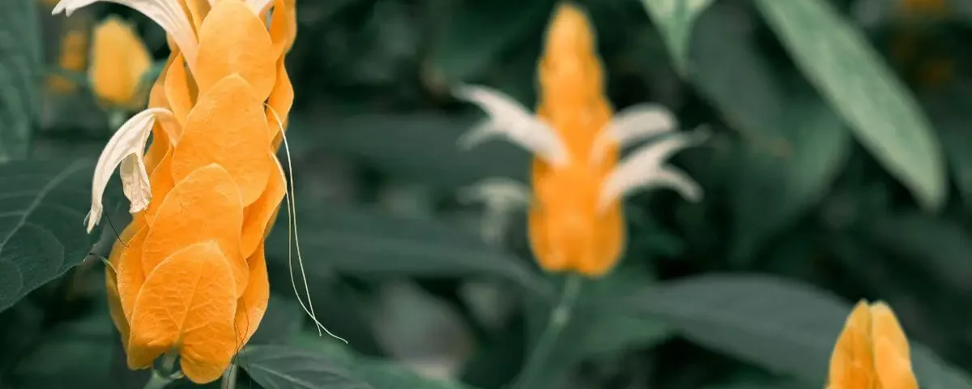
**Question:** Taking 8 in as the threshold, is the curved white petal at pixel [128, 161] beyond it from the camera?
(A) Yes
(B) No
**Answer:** (A) Yes

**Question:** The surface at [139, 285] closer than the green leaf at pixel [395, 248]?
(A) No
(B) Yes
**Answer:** (B) Yes

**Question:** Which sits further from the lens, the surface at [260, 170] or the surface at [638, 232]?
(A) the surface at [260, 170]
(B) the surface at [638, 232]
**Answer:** (B) the surface at [638, 232]

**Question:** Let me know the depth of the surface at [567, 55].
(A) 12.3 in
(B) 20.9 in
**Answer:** (B) 20.9 in

